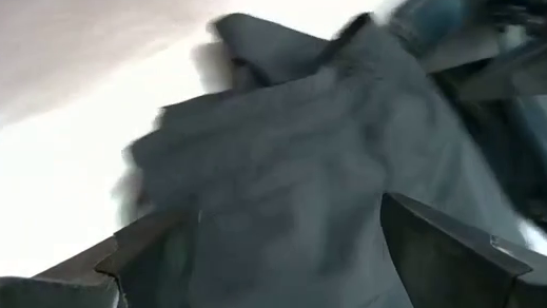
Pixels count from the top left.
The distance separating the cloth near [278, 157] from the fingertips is 4.4 inches.
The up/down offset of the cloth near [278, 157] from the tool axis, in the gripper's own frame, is 1.0 inches down.
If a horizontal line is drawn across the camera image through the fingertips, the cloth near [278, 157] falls above it.
